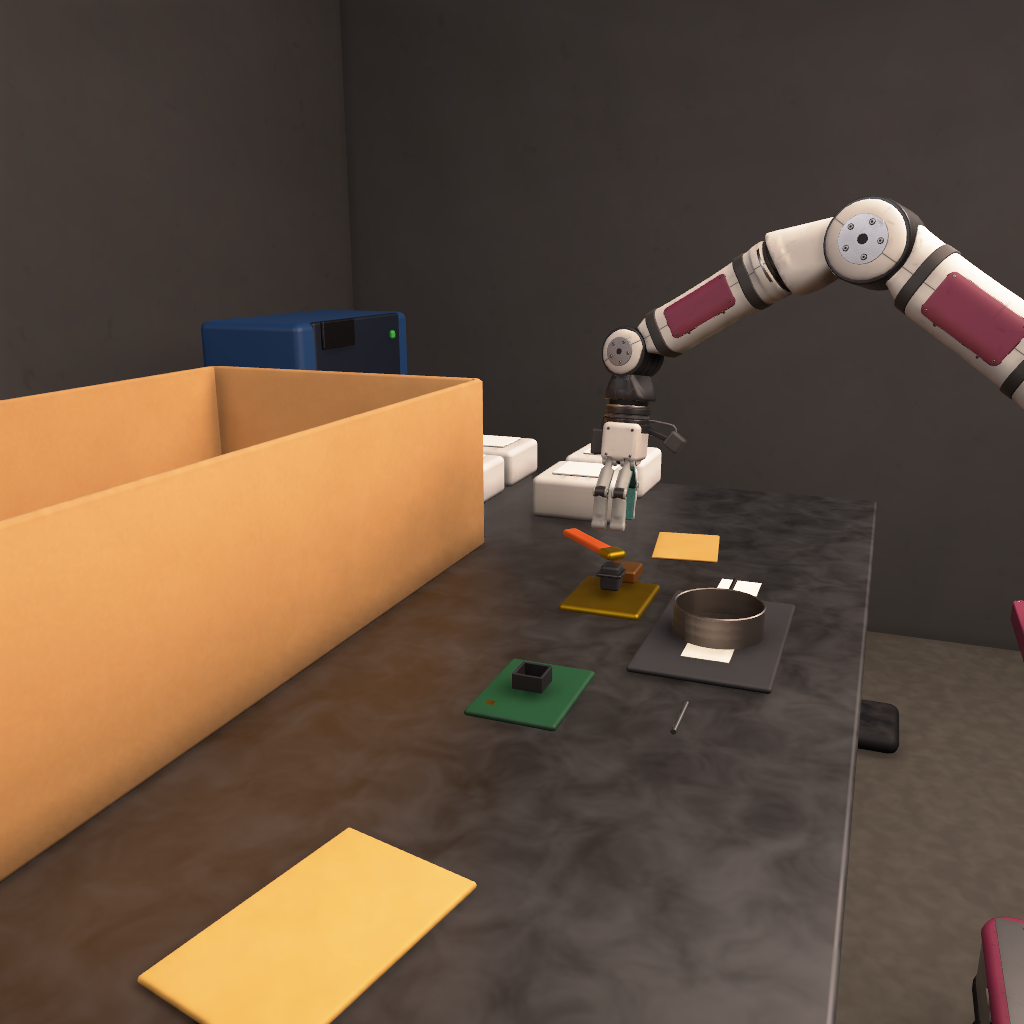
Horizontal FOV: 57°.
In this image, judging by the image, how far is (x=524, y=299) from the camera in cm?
323.9

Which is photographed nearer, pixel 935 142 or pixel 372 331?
pixel 372 331

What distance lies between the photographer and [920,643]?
298.8 centimetres

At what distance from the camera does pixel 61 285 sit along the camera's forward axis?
2257 mm

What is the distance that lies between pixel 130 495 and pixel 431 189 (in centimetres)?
271.2

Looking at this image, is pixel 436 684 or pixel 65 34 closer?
pixel 436 684

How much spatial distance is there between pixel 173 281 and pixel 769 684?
2.17 metres

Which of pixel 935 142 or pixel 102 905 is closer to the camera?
pixel 102 905

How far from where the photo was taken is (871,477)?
2.96m

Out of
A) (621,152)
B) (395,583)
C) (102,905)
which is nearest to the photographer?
(102,905)

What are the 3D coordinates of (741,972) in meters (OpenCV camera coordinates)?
(0.151, 0.303, 0.618)

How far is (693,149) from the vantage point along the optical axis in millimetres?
2917

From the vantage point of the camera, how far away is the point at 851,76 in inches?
106.72

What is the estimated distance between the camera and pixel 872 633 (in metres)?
3.07

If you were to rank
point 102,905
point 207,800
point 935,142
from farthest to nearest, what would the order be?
1. point 935,142
2. point 207,800
3. point 102,905

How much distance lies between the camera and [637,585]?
4.323 feet

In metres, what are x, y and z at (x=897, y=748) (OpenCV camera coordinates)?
(0.951, 0.583, 2.317)

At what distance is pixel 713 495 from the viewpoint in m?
1.84

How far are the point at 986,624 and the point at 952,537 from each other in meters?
0.30

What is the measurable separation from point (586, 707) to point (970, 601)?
2.39m

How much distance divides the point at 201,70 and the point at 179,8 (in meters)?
0.16

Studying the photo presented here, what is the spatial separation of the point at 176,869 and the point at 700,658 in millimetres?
597

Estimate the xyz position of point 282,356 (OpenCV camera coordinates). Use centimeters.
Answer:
(-48.0, -32.5, 196.5)
